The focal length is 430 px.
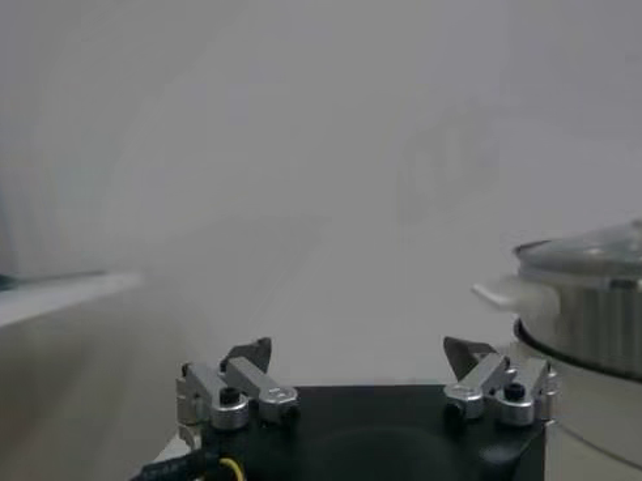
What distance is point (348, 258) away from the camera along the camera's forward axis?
2.158 ft

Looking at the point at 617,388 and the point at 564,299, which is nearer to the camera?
the point at 617,388

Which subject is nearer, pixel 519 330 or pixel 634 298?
pixel 634 298

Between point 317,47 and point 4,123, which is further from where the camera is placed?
point 4,123

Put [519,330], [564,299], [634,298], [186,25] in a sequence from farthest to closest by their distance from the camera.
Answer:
[186,25], [519,330], [564,299], [634,298]

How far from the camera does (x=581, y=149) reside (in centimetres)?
61.9

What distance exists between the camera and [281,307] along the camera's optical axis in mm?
668

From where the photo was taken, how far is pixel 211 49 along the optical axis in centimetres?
66.1

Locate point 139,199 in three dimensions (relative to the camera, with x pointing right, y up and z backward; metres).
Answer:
(-0.284, 0.064, -0.681)

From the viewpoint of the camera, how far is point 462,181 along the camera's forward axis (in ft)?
2.098

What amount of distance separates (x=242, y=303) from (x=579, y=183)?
1.780ft

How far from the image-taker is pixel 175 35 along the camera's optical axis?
26.18 inches

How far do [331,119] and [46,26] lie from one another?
18.51 inches

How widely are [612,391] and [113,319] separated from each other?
0.669 meters

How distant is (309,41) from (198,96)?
0.189m

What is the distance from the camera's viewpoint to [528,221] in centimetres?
63.4

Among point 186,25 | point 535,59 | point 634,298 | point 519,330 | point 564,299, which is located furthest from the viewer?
point 186,25

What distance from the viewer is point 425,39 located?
625 millimetres

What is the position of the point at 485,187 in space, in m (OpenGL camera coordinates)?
(0.248, 0.079, -0.637)

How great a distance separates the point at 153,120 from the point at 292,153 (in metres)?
0.223

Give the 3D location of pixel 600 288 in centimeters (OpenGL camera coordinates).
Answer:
(17.9, -3.0, -26.5)

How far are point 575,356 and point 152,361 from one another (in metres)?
0.606

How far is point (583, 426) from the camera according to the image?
288 millimetres
